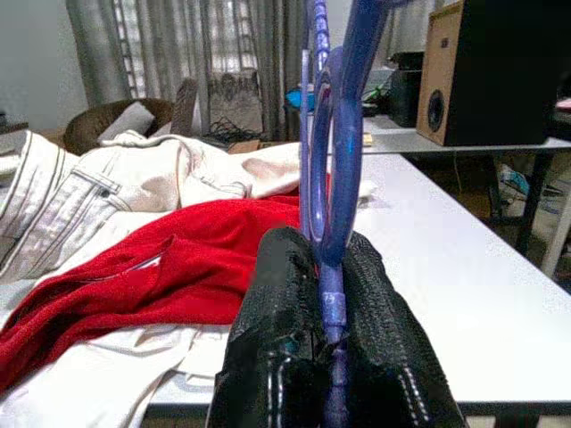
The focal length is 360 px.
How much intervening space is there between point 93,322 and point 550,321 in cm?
40.1

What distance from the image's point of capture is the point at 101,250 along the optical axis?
0.35 m

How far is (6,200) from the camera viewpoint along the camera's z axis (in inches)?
13.03

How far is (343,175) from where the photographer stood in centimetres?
6.4

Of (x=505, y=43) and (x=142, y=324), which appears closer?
(x=142, y=324)

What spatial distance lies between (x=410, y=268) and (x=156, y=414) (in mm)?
301

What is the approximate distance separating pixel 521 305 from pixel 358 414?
1.243 feet

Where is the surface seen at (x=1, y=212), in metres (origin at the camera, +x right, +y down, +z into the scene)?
(-0.259, 0.000, 0.329)

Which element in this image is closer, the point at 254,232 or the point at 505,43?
the point at 254,232

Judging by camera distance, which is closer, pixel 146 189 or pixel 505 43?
pixel 146 189

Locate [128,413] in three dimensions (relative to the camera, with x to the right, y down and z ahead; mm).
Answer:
(-113, 146, 261)

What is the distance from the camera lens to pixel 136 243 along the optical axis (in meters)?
0.33

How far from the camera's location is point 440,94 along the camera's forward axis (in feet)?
3.17

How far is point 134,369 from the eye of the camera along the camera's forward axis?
0.888 ft

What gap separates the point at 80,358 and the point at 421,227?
437mm

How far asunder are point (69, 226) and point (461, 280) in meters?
0.43

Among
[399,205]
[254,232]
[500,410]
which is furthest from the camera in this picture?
[399,205]

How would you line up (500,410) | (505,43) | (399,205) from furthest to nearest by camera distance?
(505,43), (399,205), (500,410)

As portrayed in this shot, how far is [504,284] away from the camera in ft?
1.28

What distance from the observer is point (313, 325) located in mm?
62

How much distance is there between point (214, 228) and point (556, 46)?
3.114 feet

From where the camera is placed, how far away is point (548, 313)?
0.35 meters

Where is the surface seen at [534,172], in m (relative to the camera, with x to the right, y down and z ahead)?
(0.714, -0.115, 1.021)
